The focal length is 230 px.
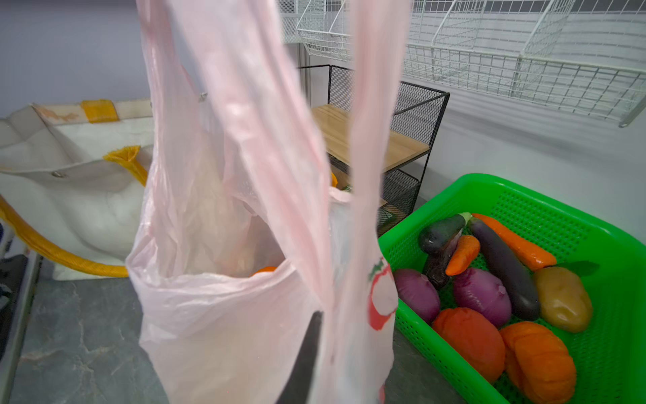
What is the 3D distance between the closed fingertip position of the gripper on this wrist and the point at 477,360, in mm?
250

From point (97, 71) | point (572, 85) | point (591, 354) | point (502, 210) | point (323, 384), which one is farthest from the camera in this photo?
point (97, 71)

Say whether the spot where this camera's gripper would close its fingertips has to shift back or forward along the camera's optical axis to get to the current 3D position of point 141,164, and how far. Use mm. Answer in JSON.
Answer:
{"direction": "forward", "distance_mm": 157}

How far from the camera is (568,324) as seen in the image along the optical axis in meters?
0.298

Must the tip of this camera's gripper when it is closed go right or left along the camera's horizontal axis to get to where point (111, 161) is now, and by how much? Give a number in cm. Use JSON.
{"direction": "left", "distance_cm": 22.7}

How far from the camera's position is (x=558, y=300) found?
1.016ft

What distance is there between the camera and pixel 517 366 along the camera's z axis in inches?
10.08

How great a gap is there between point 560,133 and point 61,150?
81.3 centimetres

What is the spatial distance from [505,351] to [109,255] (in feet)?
1.844

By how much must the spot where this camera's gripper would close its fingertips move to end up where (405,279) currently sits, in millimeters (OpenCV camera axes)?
(112, 61, 221)

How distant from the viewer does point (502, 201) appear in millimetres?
451

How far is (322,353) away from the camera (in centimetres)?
7.8

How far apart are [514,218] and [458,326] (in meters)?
0.295

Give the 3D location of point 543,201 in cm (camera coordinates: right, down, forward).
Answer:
(38.8, 1.2, 40.5)

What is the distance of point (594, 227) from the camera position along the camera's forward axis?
36.2cm

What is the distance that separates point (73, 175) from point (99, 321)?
21.4 centimetres

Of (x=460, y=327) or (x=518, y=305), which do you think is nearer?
(x=460, y=327)

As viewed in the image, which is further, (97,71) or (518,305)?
(97,71)

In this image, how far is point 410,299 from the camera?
11.71 inches

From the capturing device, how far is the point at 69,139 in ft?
1.222

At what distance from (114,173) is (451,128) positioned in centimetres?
57.8

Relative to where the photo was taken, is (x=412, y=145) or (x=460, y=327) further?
(x=412, y=145)

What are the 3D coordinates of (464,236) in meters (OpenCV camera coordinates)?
(0.251, 0.072, 0.411)

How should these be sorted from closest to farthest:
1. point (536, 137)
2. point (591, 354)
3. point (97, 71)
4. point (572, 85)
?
point (572, 85) → point (591, 354) → point (536, 137) → point (97, 71)

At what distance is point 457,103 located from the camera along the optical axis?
1.540 feet

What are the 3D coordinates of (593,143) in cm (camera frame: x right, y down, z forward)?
(40.7, -7.2, 34.4)

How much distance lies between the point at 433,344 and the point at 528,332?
0.129m
